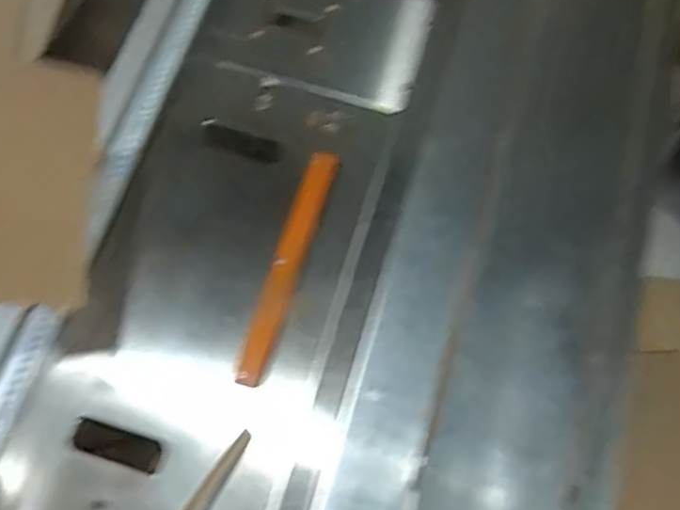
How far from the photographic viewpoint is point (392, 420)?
0.611 metres

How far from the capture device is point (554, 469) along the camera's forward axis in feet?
1.946

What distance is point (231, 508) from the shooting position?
58.0 centimetres

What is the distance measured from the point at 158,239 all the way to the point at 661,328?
45.96 inches

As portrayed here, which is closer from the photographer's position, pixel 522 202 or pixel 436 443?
pixel 436 443

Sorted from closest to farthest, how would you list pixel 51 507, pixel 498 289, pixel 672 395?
pixel 51 507 < pixel 498 289 < pixel 672 395

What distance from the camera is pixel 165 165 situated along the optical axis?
2.230 feet

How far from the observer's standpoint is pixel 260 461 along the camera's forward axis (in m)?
0.593

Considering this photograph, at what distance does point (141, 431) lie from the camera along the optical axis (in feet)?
1.976

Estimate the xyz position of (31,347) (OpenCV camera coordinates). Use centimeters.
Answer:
(-27.3, 8.2, 58.1)

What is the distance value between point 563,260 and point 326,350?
257 mm

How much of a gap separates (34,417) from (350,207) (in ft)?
1.182

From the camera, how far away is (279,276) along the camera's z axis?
0.651 metres

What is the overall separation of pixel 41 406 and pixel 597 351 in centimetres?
52.3

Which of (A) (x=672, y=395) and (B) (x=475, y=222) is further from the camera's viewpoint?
(A) (x=672, y=395)

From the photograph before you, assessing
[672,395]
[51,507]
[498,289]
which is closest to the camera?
[51,507]

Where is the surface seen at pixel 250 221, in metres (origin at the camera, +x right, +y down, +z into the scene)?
(-0.091, -0.034, 0.670)

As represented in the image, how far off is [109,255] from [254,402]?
20.8cm

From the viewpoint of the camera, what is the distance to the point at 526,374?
623 millimetres

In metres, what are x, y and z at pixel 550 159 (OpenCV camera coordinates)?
(0.234, -0.106, 0.732)

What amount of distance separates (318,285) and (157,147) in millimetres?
221

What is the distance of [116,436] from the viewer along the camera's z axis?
1.972ft

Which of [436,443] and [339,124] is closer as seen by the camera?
[436,443]
